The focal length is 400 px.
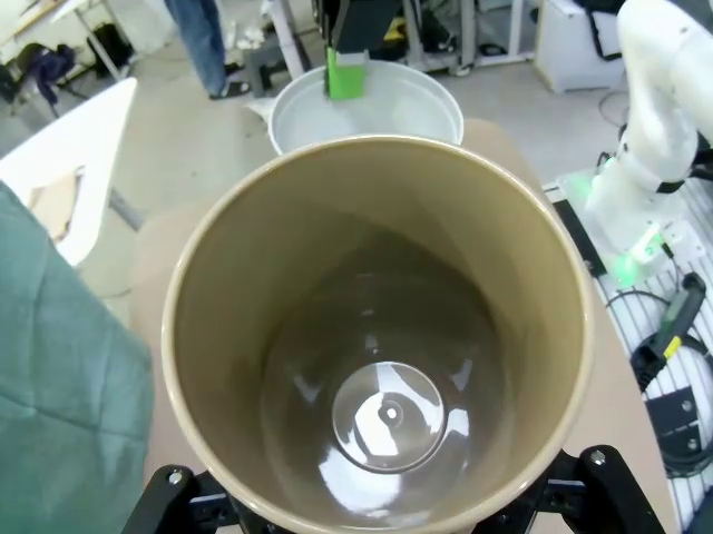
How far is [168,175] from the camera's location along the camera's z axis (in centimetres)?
189.7

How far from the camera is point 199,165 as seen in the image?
6.171ft

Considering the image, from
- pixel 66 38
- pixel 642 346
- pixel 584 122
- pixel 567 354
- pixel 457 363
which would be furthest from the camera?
pixel 66 38

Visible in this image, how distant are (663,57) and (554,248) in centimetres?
45.8

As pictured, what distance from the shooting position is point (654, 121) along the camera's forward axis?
0.396 m

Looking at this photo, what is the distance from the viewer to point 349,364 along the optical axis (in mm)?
156

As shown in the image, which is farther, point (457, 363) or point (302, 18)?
point (302, 18)

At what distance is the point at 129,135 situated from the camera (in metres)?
2.160

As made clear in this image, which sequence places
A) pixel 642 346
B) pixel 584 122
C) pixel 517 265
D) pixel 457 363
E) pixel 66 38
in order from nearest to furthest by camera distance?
pixel 517 265, pixel 457 363, pixel 642 346, pixel 584 122, pixel 66 38

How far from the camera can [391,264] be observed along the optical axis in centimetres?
14.3

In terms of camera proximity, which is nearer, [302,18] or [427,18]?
[427,18]

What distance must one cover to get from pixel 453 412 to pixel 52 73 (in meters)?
3.290

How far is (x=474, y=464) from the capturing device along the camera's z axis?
0.396ft

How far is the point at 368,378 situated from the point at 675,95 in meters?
0.481

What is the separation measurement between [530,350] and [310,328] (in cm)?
7.8

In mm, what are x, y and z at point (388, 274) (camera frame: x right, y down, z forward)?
(11, 0, 146)

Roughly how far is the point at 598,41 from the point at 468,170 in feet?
6.737

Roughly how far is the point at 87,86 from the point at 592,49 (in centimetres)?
365.9

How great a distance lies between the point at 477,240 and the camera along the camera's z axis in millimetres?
120

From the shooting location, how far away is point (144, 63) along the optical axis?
2.622 metres

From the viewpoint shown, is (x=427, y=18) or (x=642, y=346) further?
(x=427, y=18)

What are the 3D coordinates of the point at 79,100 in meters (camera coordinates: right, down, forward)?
(-2.217, -1.379, 2.492)

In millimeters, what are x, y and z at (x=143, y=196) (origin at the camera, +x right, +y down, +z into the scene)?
(-1099, -394, 1863)
